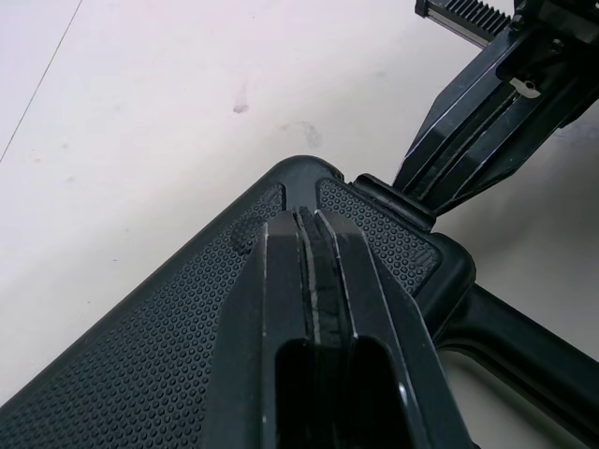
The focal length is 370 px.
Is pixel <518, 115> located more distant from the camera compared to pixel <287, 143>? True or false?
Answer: False.
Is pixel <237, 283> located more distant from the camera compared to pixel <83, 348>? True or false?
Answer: False.
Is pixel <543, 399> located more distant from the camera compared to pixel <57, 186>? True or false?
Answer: False.
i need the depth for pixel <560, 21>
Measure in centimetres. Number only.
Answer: 10.9
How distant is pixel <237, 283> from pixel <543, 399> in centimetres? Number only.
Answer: 9.4
